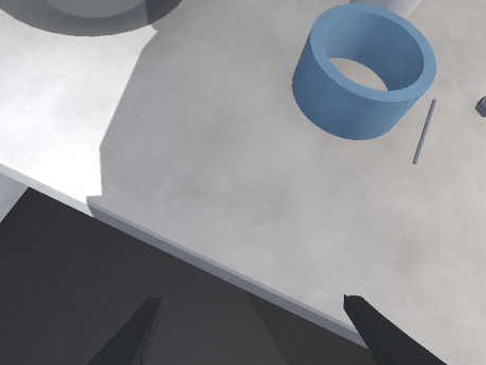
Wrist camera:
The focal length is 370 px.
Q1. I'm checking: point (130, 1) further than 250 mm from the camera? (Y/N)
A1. Y

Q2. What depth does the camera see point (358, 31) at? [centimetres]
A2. The z-distance from the camera to point (358, 31) is 30.6 cm.

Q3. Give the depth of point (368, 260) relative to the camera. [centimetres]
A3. Point (368, 260) is at a depth of 25.2 cm.

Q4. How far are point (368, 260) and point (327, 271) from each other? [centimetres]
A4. As the crow flies, point (368, 260) to point (327, 271) is 3.0 cm.

